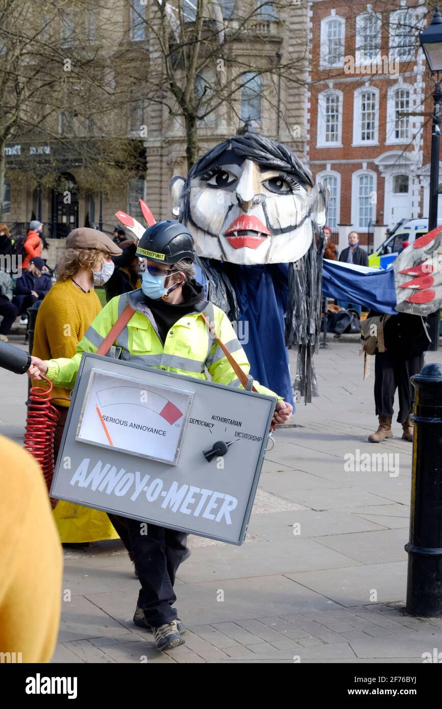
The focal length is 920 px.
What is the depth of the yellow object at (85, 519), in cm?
519.9
